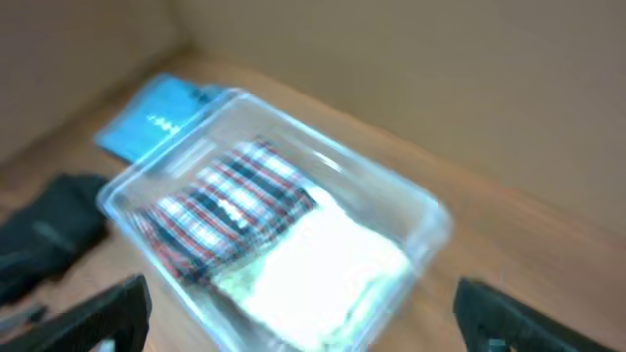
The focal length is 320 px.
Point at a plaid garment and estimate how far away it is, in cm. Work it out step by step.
Pixel: (205, 226)
Opposite edges: (157, 255), (296, 168)
Apparent size = sqrt((296 - 157)^2 + (255 - 168)^2) = 164 px
True size: about 22.0 cm
Distance from the camera = focal length * true size / apparent size = 320 * 22.0 / 164 = 42.9 cm
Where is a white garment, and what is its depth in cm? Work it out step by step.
Pixel: (307, 289)
Opposite edges: (268, 327), (355, 223)
Apparent size = sqrt((355 - 268)^2 + (327 - 223)^2) = 136 px
True size: about 18.8 cm
Distance from the camera = focal length * true size / apparent size = 320 * 18.8 / 136 = 44.2 cm
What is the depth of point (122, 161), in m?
0.662
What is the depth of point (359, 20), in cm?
46.5
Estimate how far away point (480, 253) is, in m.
0.463
